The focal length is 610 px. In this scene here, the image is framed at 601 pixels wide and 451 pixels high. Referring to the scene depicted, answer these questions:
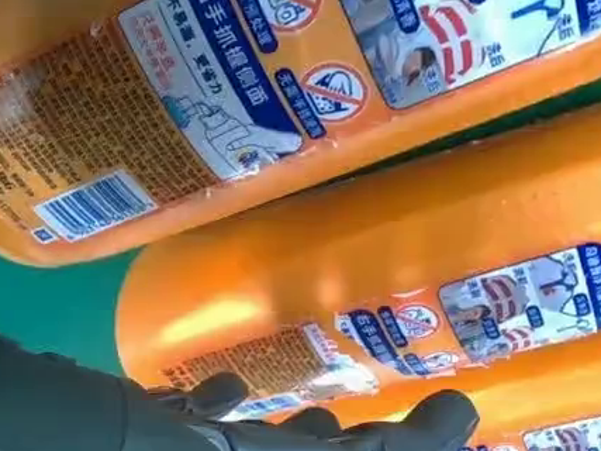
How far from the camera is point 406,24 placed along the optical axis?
135mm

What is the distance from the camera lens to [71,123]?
16.0 cm

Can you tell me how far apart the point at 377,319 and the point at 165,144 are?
9.1 centimetres

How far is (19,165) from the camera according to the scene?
0.168 metres

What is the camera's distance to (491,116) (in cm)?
15.4

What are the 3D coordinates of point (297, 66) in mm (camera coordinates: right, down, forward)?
(-1, -37, 144)

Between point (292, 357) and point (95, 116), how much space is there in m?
0.107

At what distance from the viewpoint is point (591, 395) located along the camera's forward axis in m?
0.238

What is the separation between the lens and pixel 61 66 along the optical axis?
0.499 feet

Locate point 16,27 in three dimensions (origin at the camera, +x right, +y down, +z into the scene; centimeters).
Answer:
(-6.8, -4.8, 15.1)

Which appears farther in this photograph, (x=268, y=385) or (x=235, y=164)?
(x=268, y=385)

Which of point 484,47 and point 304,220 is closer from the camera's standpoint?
point 484,47

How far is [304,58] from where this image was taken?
0.143 meters

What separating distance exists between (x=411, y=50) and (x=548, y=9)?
0.029m

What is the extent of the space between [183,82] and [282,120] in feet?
0.083

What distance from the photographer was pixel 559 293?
18.7 centimetres

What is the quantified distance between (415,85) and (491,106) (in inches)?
0.84

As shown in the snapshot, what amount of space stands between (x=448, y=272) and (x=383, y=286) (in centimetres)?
2.1

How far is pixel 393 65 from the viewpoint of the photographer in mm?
141

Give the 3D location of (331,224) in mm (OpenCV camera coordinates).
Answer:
(10, 0, 201)

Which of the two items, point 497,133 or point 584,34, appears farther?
point 497,133
